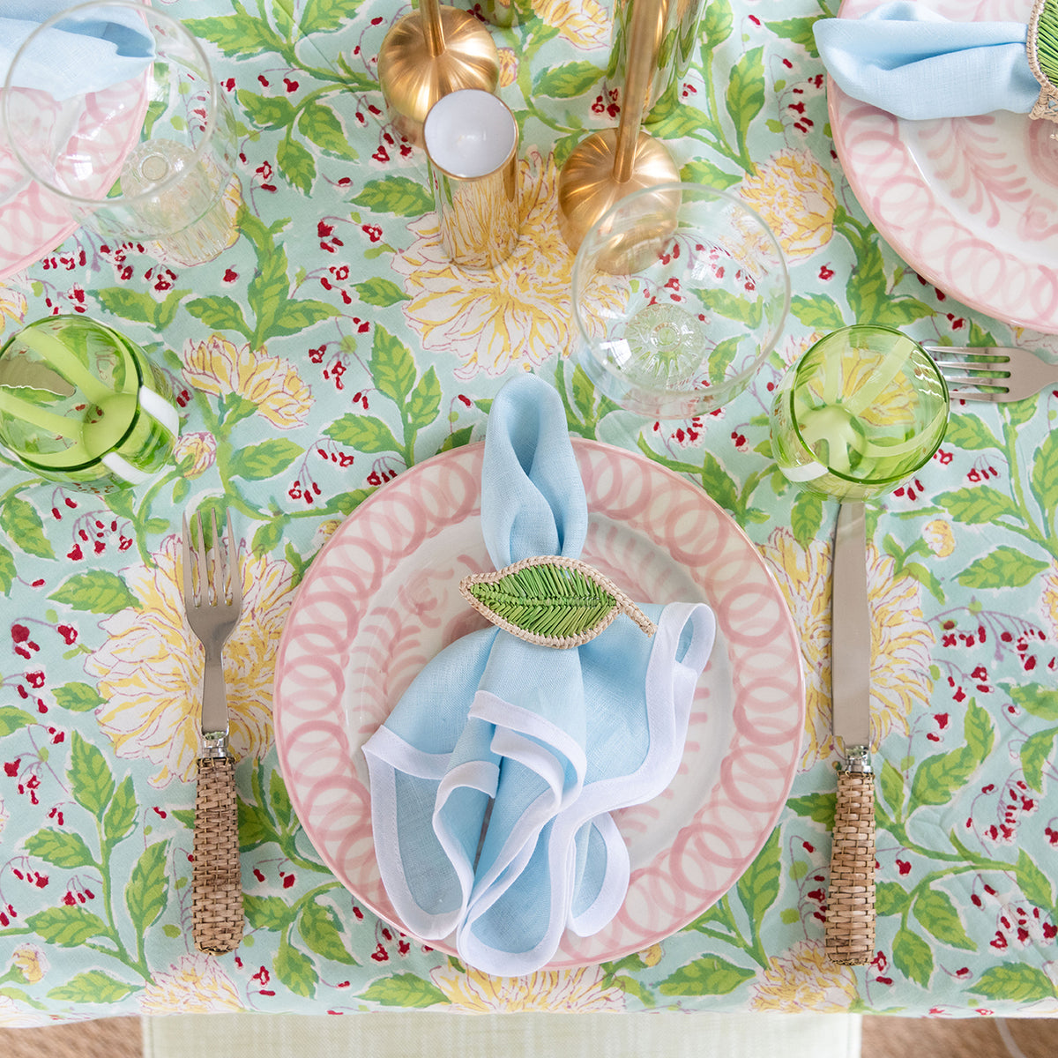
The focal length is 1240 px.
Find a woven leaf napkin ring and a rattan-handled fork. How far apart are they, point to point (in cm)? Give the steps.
Woven leaf napkin ring: at (550, 601), depth ≈ 58.4 cm
Rattan-handled fork: at (215, 758), depth ≈ 60.9 cm
Difference in the image plane ≈ 18.3 cm
Depth difference = 60.9 - 58.4 = 2.5 cm
Distance = √(difference in the image plane² + depth difference²) = √(18.3² + 2.5²) = 18.5 cm
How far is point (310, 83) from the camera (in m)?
0.661
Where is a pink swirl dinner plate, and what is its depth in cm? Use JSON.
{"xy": [427, 609], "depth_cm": 62.3}
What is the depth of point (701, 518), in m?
0.611
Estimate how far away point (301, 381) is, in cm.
64.8
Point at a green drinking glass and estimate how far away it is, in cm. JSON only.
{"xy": [858, 413], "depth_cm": 62.4}
